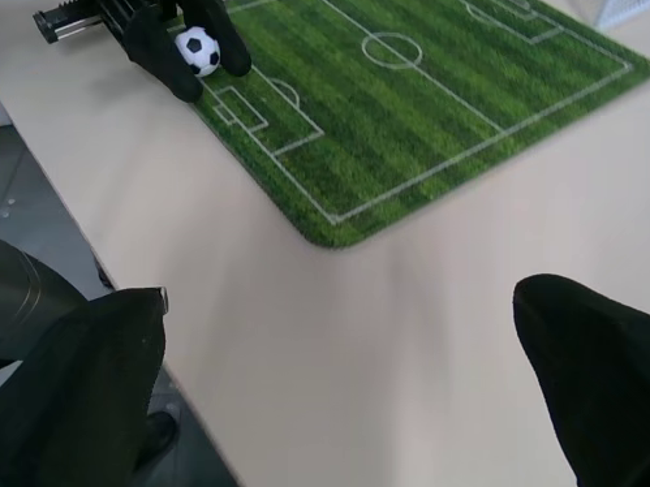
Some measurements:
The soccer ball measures 2 cm across.
